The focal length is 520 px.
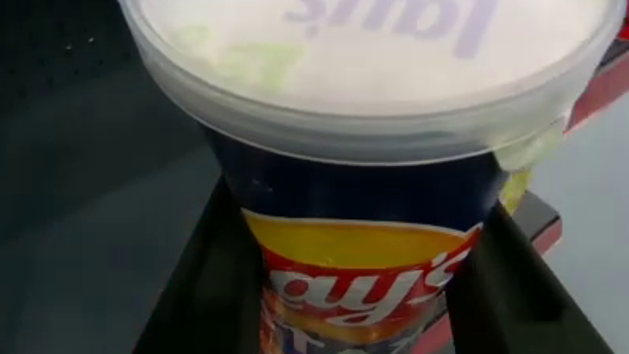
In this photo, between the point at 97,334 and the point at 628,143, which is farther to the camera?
the point at 628,143

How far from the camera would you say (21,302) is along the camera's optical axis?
32.3cm

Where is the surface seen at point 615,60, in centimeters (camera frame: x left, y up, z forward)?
(-30.1, 11.6, 51.0)

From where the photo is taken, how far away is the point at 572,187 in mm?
1624

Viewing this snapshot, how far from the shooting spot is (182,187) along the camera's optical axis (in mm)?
392

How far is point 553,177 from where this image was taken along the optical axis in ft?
5.403

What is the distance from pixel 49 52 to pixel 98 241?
205 millimetres

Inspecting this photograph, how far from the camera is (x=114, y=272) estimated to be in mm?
338

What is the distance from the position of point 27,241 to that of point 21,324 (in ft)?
0.222

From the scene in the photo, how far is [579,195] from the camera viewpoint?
1600 mm

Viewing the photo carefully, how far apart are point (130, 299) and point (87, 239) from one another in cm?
6.4

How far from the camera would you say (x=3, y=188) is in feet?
1.285

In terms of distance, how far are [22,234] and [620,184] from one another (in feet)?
5.747

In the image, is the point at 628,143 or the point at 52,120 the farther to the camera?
the point at 628,143

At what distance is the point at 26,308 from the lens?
1.050 ft

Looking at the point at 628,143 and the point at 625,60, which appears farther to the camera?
the point at 628,143

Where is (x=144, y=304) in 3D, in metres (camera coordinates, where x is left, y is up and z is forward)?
(0.108, -0.081, 0.322)

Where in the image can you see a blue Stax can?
(367, 33)
